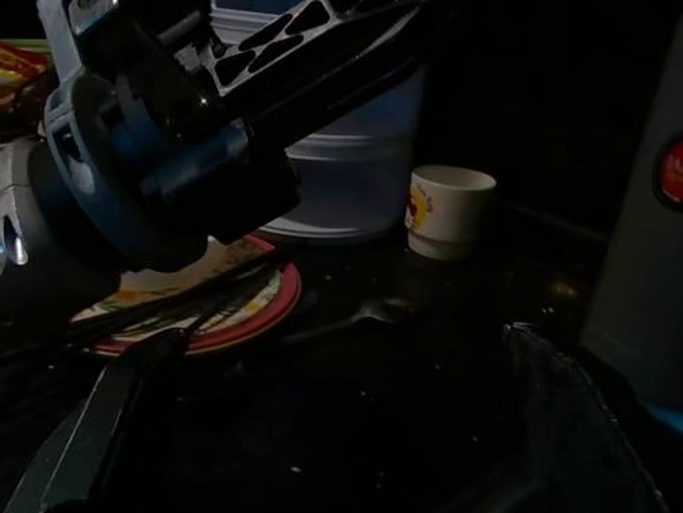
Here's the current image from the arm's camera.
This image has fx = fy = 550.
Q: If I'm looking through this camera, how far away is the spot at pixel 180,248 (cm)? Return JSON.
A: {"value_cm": 17}
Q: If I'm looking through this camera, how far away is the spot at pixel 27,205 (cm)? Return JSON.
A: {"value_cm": 16}
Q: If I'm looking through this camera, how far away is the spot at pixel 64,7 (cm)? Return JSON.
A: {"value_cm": 17}
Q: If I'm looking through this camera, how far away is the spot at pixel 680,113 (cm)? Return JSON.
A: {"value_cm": 34}
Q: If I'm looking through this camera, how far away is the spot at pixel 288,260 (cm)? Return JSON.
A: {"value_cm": 48}
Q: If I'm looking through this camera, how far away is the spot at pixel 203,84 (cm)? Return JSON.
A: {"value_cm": 16}
